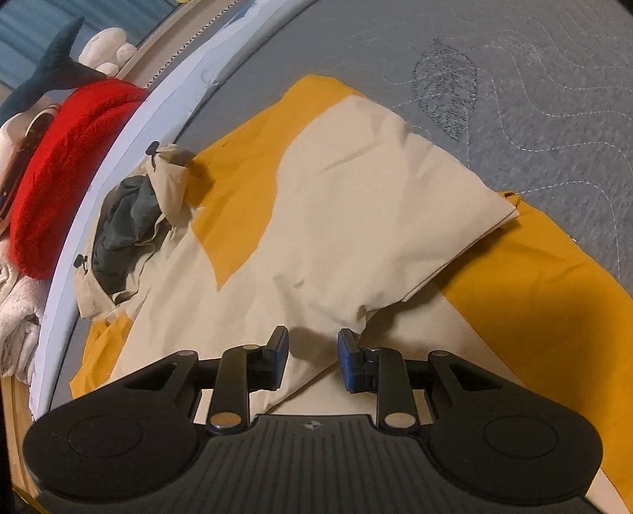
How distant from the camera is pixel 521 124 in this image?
176 millimetres

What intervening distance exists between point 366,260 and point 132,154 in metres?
0.558

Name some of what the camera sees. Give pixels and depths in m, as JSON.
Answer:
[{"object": "folded-over sleeve", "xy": [415, 221], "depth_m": 0.150}]

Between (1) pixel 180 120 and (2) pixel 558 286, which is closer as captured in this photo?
(2) pixel 558 286

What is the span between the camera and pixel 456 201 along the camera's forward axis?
14.0cm

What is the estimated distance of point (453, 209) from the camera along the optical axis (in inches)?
5.50

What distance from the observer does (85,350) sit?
0.394 meters

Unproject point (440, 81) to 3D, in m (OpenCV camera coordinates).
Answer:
(0.122, -0.178, 0.228)

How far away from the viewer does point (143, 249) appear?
0.347 metres

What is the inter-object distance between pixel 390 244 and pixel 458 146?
12.3 cm

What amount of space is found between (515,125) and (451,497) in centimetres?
25.1

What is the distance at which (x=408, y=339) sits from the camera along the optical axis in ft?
0.530

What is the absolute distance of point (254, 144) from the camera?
1.021 ft

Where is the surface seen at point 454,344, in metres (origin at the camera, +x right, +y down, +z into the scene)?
(0.081, 0.046, 0.154)

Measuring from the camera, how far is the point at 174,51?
0.807 metres

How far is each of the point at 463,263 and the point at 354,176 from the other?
0.085 m

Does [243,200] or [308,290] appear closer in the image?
[308,290]
